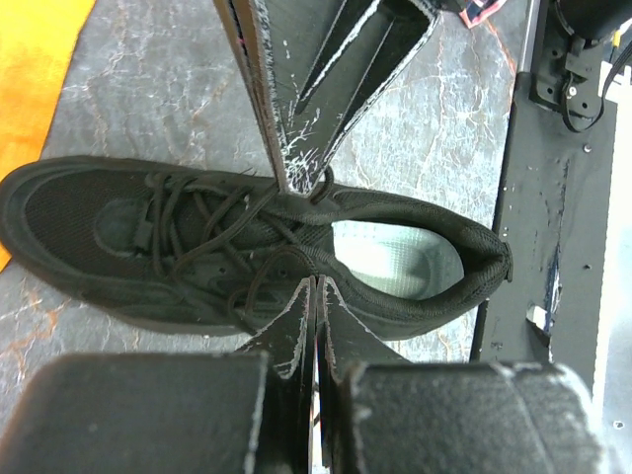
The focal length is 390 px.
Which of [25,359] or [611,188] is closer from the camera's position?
[25,359]

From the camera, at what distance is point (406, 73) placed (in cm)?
32.6

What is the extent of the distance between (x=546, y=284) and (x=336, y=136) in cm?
27.6

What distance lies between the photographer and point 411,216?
0.697 ft

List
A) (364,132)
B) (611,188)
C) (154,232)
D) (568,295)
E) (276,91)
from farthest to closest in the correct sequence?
(611,188) > (568,295) > (364,132) > (154,232) > (276,91)

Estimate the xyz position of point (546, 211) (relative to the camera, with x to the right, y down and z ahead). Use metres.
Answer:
(0.201, -0.024, 0.343)

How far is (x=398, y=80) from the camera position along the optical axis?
0.323 metres

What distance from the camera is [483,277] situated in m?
0.187

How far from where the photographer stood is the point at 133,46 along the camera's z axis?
27.1 centimetres

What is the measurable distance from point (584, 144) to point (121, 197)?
0.390 meters

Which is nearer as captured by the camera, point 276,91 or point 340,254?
point 276,91

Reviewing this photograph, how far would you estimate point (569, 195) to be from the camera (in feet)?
1.143

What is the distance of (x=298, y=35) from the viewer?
116mm

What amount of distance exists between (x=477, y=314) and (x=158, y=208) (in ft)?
0.840

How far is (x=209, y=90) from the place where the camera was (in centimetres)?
28.1

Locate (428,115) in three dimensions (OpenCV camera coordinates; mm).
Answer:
(90, -104, 326)

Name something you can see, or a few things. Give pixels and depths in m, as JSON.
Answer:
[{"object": "shoe", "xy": [90, 226], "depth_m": 0.185}]

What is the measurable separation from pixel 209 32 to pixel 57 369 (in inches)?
12.15
